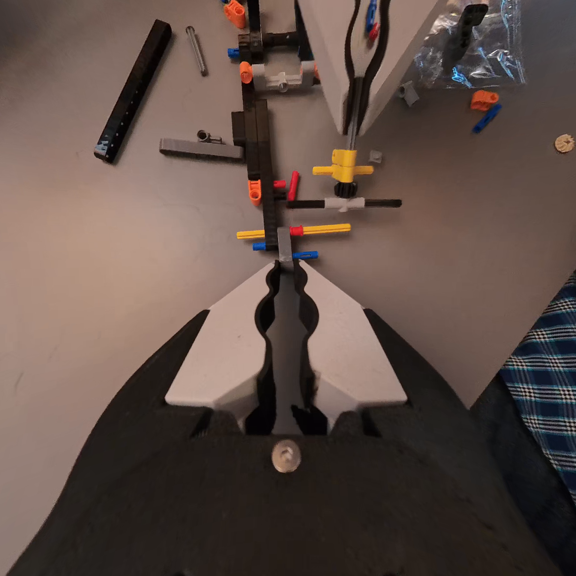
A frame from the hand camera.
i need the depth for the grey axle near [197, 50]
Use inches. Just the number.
6.4
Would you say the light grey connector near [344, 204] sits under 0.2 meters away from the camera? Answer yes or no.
yes
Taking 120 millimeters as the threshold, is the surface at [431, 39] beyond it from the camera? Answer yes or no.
yes
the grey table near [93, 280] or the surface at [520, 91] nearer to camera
grey table near [93, 280]
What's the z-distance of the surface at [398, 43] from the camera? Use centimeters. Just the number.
9.6
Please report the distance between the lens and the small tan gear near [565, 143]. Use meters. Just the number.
0.177
